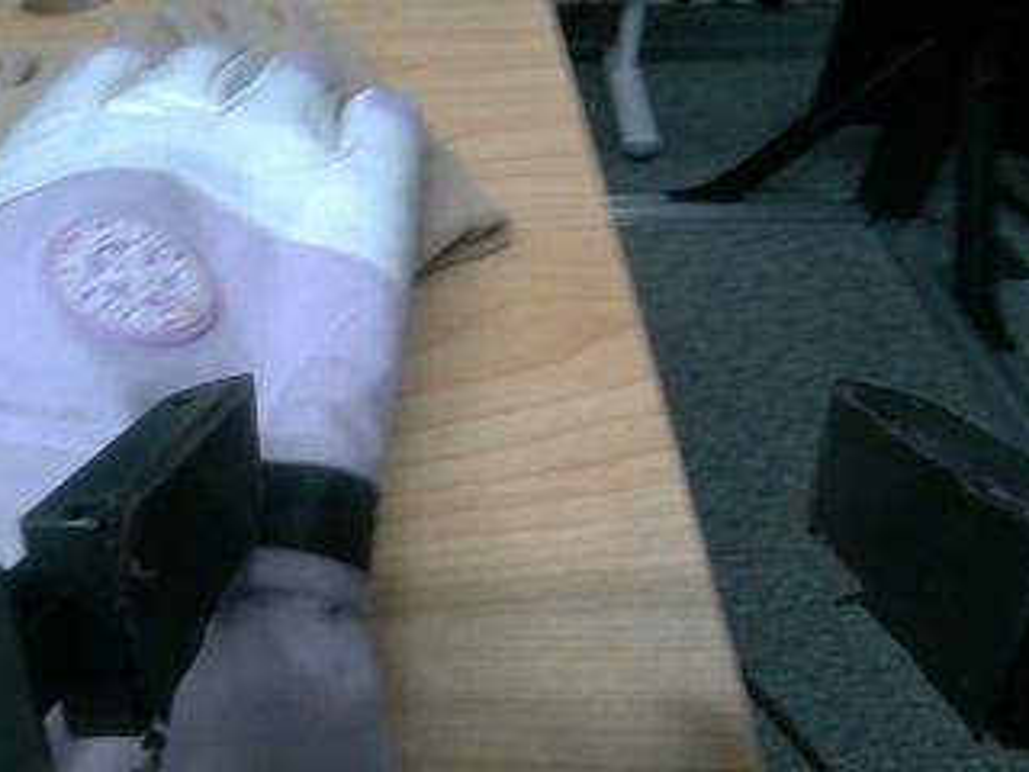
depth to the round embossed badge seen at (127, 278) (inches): 5
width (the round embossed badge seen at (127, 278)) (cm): 3
